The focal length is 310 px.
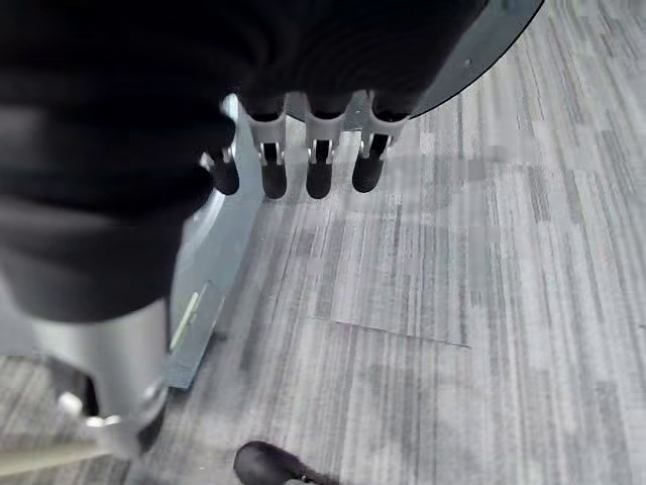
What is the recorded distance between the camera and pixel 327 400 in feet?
1.783

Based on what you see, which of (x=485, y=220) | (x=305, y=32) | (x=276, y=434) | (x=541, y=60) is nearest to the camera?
(x=305, y=32)

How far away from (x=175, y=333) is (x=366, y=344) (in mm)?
327

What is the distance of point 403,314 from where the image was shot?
1.979 ft

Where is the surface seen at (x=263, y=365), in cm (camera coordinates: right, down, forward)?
(-9.5, 19.1, 57.9)

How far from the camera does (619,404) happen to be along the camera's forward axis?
504 mm

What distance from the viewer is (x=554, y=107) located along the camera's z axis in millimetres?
840

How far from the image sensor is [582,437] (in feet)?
1.606

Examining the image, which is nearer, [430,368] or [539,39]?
[430,368]

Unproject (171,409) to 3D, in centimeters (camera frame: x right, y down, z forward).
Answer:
(-25.4, 26.1, 55.8)

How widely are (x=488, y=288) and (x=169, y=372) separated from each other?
0.587 m

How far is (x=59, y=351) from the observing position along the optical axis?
0.247 feet

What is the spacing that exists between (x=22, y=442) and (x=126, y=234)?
76.5cm

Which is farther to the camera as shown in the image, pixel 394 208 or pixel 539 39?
pixel 539 39

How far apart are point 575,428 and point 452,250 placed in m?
0.353

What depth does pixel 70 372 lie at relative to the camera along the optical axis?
0.081 meters

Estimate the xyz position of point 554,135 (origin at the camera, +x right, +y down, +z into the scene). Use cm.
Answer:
(59.8, -31.4, 79.2)

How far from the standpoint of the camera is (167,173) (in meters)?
0.064

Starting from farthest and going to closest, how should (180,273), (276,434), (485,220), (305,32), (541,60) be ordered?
(541,60) > (485,220) > (276,434) > (180,273) > (305,32)

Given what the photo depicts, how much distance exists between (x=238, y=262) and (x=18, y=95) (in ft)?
2.096

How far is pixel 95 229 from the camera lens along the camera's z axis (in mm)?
61

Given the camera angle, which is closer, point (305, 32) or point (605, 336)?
point (305, 32)

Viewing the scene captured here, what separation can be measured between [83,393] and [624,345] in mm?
763
